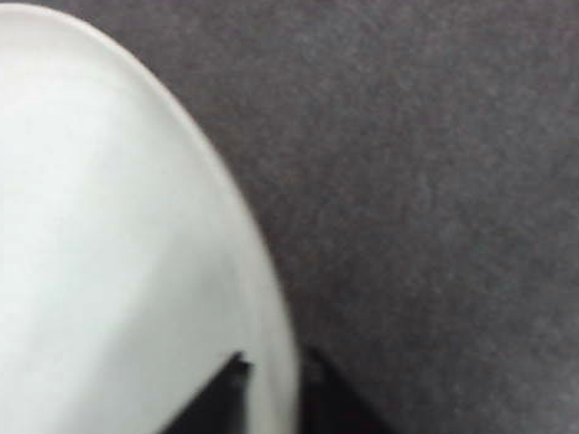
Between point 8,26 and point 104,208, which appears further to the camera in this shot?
point 8,26

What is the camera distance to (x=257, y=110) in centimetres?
15.6

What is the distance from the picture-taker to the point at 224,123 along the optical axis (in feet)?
0.525

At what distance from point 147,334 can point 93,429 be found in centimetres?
3.5

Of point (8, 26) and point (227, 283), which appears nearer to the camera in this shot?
point (227, 283)

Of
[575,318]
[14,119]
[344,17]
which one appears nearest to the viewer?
[575,318]

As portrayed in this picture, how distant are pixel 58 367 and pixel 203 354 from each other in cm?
5.2

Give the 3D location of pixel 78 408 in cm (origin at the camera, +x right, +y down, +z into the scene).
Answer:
(-6.2, 5.6, 16.3)

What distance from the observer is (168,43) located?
0.168 metres

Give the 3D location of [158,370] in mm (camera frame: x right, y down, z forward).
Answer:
(-36, 42, 151)

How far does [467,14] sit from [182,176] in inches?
3.26

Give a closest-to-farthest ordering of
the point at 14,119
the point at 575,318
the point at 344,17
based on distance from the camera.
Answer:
the point at 575,318
the point at 344,17
the point at 14,119

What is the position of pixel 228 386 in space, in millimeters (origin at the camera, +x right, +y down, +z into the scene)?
(-11, 31, 103)

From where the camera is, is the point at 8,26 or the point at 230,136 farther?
the point at 8,26

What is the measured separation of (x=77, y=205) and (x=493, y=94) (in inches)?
4.63

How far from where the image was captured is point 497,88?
136 mm

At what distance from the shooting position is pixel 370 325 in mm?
144

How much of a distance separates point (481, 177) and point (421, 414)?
0.060 meters

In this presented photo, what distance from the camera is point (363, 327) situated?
0.474 ft

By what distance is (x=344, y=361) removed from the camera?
14.6 centimetres

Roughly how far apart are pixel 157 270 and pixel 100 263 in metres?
0.020

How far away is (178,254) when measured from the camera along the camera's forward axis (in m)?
0.151

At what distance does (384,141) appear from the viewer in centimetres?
14.4
